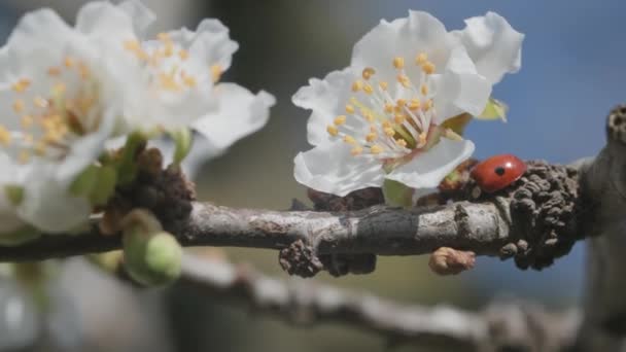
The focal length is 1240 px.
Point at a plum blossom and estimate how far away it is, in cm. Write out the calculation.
Location: (402, 102)
Endpoints: (297, 178), (509, 26)
Apparent span = sqrt((509 - 297)**2 + (178 - 26)**2) = 261 px
Physical span ~ 3.0 cm
Distance = focal length * physical span / apparent span = 1240 * 3.0 / 261 = 14.3 cm
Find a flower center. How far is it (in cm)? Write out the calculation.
Location: (389, 112)
Endpoints: (351, 149), (433, 70)
Apparent span = sqrt((433 - 351)**2 + (149 - 70)**2) = 114 px
Physical span ~ 1.3 cm
Distance = focal length * physical span / apparent span = 1240 * 1.3 / 114 = 14.1 cm
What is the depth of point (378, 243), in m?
0.131
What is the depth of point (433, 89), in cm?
14.1
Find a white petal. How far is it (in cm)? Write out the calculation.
Location: (403, 43)
Endpoints: (352, 56), (447, 33)
Apparent span = sqrt((447 - 352)**2 + (56 - 33)**2) = 98 px
Physical span ~ 1.1 cm
Distance = focal length * physical span / apparent span = 1240 * 1.1 / 98 = 13.9 cm
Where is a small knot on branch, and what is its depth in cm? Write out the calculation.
Location: (544, 215)
Endpoints: (532, 268), (554, 165)
Apparent span = sqrt((554 - 532)**2 + (268 - 165)**2) = 105 px
Physical span ~ 1.1 cm
Distance = focal length * physical span / apparent span = 1240 * 1.1 / 105 = 13.0 cm
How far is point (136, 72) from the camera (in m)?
0.126
